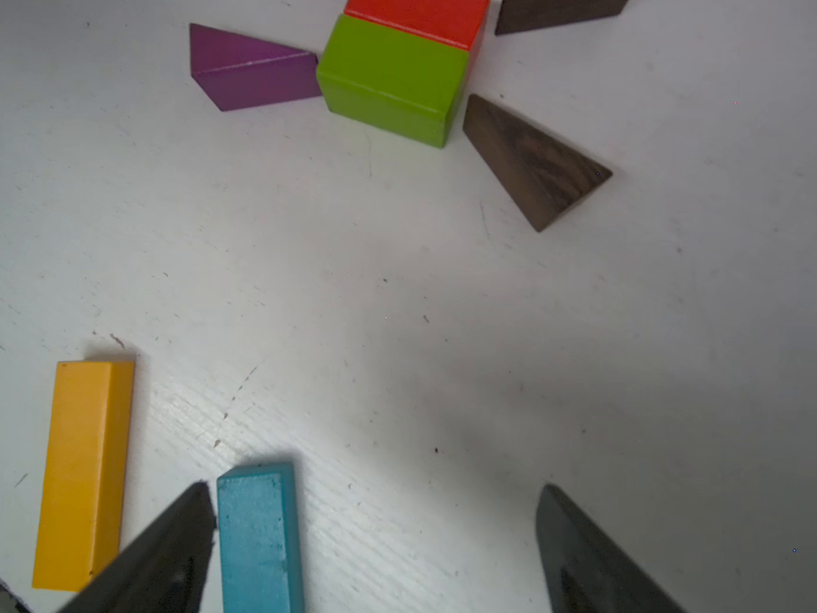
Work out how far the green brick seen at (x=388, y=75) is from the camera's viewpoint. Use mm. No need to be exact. 170 mm
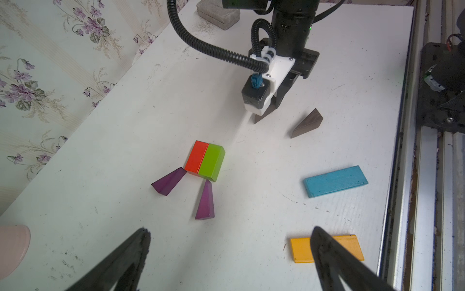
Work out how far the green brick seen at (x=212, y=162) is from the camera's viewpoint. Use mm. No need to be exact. 302 mm
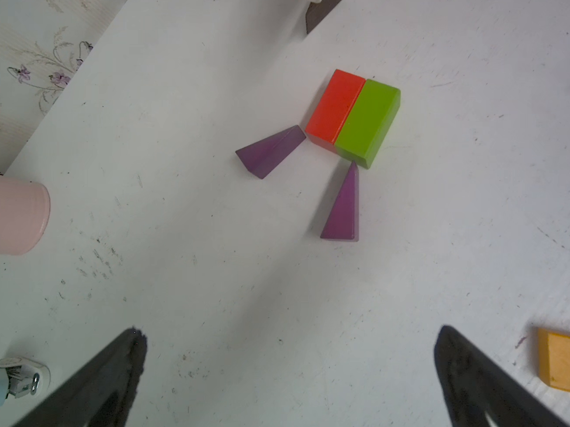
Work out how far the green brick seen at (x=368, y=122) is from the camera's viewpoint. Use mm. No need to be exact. 236 mm
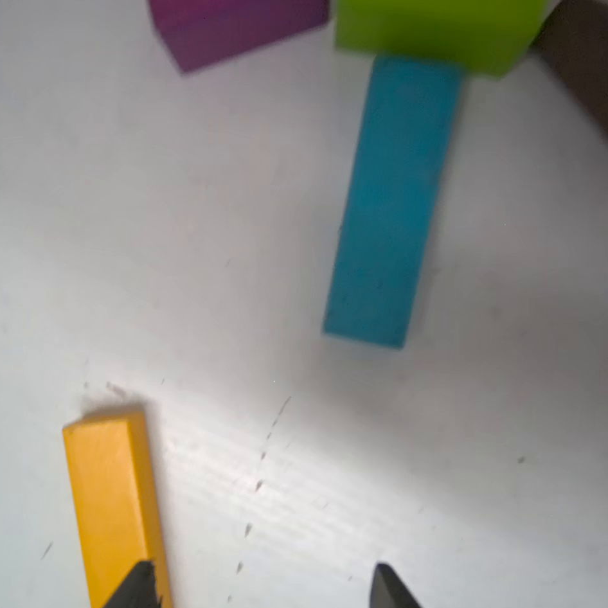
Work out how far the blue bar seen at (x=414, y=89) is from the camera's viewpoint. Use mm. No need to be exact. 147 mm
